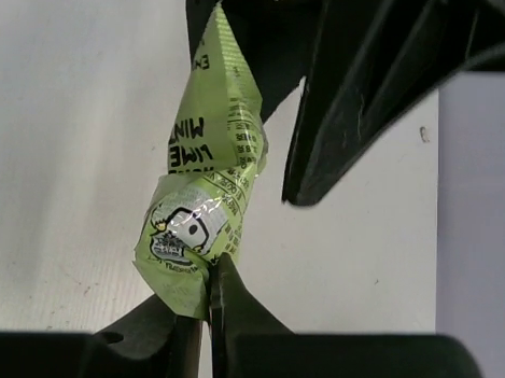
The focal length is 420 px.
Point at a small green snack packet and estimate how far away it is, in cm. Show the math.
Position in the image: (219, 144)
Edge pixels: (168, 149), (255, 176)
Size in the image = √((255 − 168)² + (176 − 149)²) = 91 px
Actual size ≈ 2.9 cm
Depth = focal length × actual size / size in the image = 420 × 2.9 / 91 = 13.4 cm
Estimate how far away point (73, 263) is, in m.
0.287
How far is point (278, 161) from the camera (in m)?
0.429
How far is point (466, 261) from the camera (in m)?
0.629
